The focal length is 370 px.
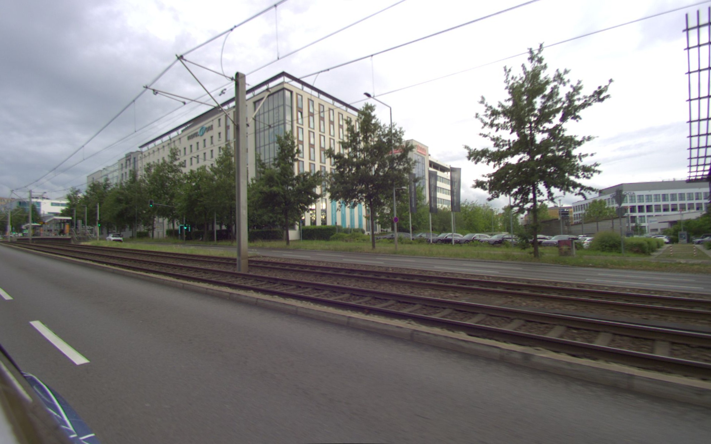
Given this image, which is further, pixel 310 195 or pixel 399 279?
pixel 310 195

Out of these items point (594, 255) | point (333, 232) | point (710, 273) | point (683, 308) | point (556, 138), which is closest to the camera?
point (683, 308)

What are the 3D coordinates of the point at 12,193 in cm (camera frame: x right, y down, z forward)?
(-4673, -369, 5112)

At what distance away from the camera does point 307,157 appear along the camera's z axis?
2420 inches

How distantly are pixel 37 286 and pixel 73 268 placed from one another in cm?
526

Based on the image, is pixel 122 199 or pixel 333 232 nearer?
pixel 333 232

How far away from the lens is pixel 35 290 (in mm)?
9215

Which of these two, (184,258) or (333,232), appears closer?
(184,258)

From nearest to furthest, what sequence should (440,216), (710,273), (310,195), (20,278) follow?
1. (20,278)
2. (710,273)
3. (310,195)
4. (440,216)

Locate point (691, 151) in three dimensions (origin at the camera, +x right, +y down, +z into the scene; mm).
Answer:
(34689, -6848, 37474)

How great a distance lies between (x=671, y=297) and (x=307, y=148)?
57161 mm

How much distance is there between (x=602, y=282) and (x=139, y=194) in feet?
236

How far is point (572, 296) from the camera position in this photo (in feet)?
28.5

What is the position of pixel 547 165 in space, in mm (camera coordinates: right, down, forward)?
(10574, -2895, 19755)

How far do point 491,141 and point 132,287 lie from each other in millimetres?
21430

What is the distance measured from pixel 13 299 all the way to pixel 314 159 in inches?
2210

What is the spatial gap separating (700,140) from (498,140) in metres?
27.1

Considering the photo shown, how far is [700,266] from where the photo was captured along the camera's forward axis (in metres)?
17.0

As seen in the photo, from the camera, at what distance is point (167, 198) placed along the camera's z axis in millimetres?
67701

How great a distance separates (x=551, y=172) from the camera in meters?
19.9

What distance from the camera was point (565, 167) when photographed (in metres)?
20.3

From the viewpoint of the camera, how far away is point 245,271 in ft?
45.1

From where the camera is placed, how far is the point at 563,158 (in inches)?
775
